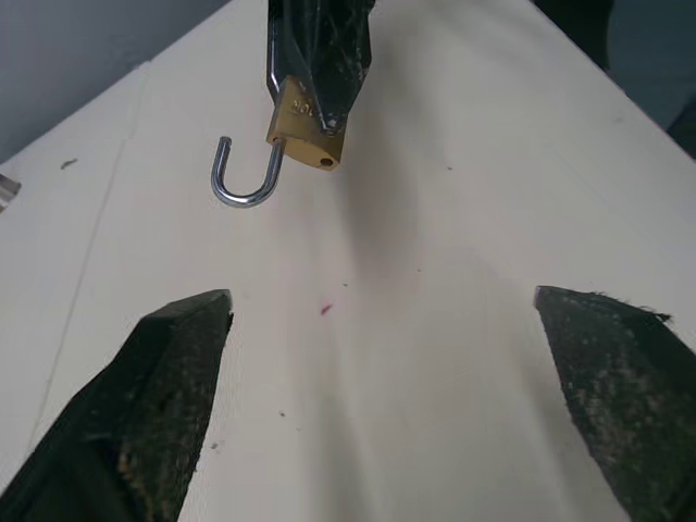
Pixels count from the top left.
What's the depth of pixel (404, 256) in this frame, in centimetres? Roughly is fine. Roughly 20 centimetres.
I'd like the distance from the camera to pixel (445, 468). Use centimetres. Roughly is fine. 14 centimetres, roughly.
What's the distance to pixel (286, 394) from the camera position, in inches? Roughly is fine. Somewhere near 7 inches.
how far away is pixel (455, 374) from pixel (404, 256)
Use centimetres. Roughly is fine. Estimated: 6 centimetres.
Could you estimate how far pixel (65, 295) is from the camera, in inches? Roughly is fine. Close to 14 inches.
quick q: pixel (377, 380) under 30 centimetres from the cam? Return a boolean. True
